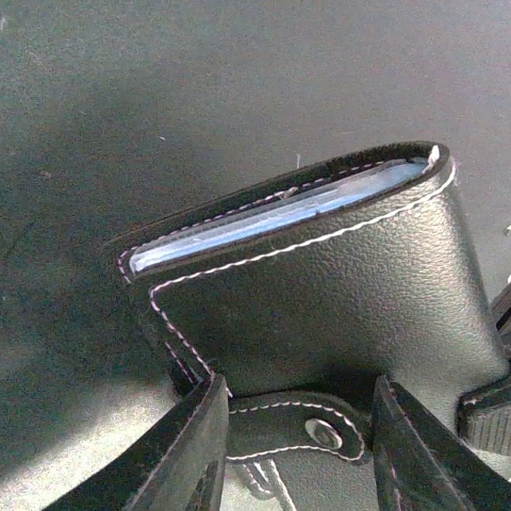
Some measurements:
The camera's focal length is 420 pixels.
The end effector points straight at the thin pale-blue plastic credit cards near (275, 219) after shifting 0cm left and 4cm up.
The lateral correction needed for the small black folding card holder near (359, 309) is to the right.
